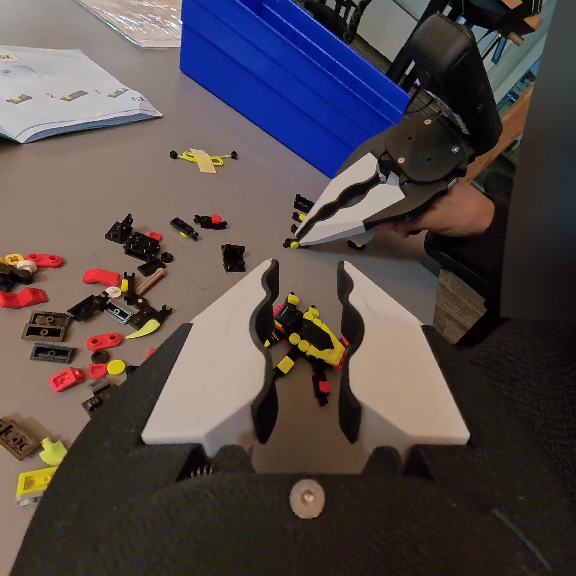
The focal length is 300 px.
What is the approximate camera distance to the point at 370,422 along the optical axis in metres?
0.07

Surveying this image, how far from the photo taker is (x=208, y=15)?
341mm

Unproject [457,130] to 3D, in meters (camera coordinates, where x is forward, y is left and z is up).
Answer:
(0.236, -0.140, 0.129)

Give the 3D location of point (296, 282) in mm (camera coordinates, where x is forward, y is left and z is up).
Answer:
(267, -9, 4)

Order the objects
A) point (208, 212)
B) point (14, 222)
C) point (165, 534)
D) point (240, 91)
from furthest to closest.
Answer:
point (240, 91) > point (208, 212) > point (14, 222) > point (165, 534)

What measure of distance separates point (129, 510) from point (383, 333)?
0.07 metres

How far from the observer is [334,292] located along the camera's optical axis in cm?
28.0

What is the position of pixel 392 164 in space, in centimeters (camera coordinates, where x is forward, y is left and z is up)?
(26.4, -9.6, 11.0)

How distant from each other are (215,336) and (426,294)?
320 millimetres

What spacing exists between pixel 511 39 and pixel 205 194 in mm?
1622

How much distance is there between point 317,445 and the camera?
0.618 ft

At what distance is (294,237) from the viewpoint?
0.994ft

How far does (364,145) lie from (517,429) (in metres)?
0.27

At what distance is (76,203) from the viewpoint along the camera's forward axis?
22.2 centimetres

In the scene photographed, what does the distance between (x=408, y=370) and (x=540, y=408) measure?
0.618ft

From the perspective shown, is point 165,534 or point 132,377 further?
point 132,377

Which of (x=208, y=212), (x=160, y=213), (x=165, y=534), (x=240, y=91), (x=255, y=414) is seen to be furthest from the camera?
(x=240, y=91)

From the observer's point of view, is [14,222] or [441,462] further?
[14,222]

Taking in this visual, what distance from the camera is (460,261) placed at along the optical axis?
13.38 inches

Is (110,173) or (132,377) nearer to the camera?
(132,377)

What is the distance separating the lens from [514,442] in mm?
58

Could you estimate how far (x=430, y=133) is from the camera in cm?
24.7

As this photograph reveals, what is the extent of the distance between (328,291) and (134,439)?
22.6cm
